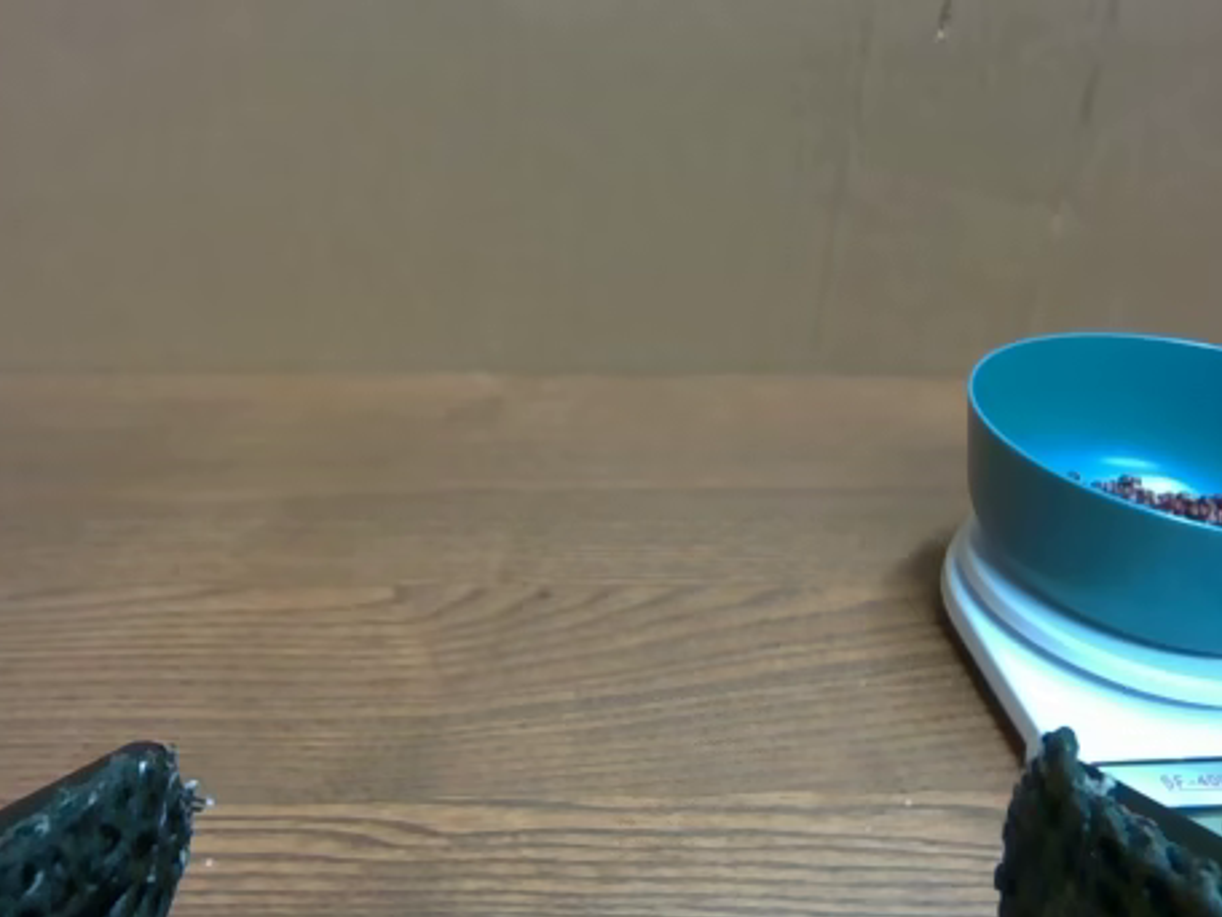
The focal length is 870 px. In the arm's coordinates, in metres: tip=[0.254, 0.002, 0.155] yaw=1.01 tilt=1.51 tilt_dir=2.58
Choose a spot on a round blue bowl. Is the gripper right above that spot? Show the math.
Round blue bowl: at (1201, 416)
Going straight down, the gripper lands: below the image
Gap right in the image ≈ 0.268 m
Gap up in the image ≈ 0.290 m
Image right, in the arm's axes = (cos(yaw), sin(yaw)) = (cos(1.01), sin(1.01)) = (0.532, 0.847)
Image up, in the arm's axes = (-sin(yaw), cos(yaw)) = (-0.847, 0.532)
Move = gap right * image right + gap up * image up = 0.268 * (0.532, 0.847) + 0.290 * (-0.847, 0.532) = (-0.103, 0.381) m
Target = tip + move = (0.254, 0.002) + (-0.103, 0.381) = (0.151, 0.383) m
Length of the move = sqrt((-0.103)^2 + 0.381^2) = 0.395 m
Lined up (within 0.02 m)? 0.395 >= 0.02, so no
